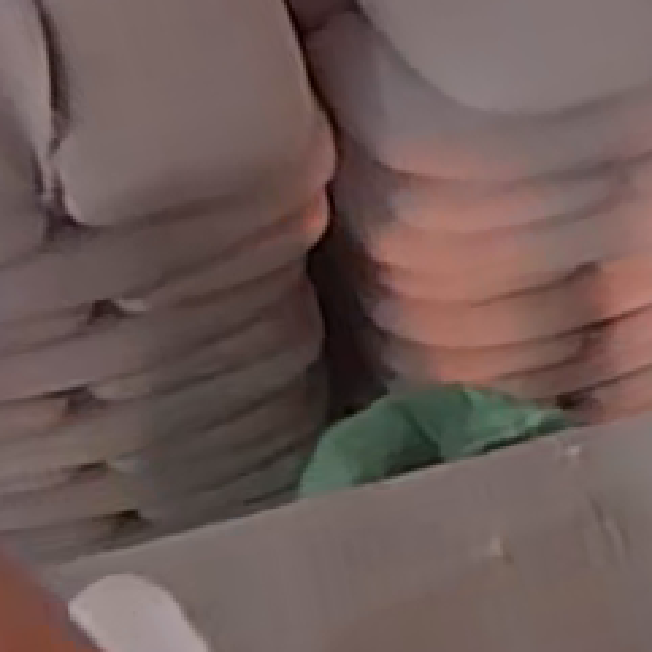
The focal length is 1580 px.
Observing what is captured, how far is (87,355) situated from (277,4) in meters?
0.345

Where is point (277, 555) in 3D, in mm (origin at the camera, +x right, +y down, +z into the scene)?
(-26, 124, 851)

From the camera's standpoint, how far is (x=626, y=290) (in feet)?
4.855

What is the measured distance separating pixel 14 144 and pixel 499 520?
547mm

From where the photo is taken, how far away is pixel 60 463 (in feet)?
4.470

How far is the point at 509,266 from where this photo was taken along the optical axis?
1413mm

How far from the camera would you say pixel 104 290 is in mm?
1230

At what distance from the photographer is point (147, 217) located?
1.201 metres

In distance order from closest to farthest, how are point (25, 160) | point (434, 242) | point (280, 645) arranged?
point (280, 645), point (25, 160), point (434, 242)

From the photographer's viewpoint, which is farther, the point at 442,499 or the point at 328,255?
the point at 328,255

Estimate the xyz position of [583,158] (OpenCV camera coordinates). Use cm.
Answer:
(21.5, -14.0, 131.5)

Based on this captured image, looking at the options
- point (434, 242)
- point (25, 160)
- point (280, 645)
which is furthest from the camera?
point (434, 242)

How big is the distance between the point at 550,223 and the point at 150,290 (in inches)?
14.15

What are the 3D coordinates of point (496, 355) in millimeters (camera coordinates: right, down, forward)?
(164, 29, 1511)

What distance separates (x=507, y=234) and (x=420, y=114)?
133 millimetres

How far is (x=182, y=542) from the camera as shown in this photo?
85.9 cm

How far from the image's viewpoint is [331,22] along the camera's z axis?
1.410 m

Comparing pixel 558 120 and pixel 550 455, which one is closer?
pixel 550 455

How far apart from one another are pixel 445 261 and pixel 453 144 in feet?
0.402

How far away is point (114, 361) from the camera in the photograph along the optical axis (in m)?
1.304

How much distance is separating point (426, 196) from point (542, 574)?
0.561 m

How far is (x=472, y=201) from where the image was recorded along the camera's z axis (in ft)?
4.395

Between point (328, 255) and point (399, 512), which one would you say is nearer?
point (399, 512)
